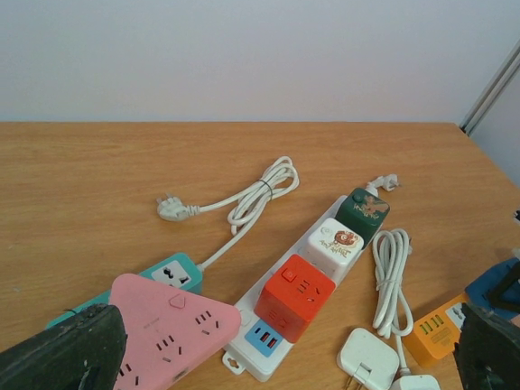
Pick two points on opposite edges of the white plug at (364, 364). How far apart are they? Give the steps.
True span ≈ 6.5 cm
Endpoints: (341, 351), (392, 381)
Span in the image = sqrt((392 - 341)^2 + (381 - 351)^2) = 59 px
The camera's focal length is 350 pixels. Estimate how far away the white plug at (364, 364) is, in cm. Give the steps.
Depth = focal length * true span / span in the image = 350 * 6.5 / 59 = 38.6 cm
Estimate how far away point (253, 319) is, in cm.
39.4
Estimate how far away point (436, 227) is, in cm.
61.4
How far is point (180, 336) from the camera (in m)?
0.333
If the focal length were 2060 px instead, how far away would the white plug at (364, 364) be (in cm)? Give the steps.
Depth = focal length * true span / span in the image = 2060 * 6.5 / 59 = 226.9 cm
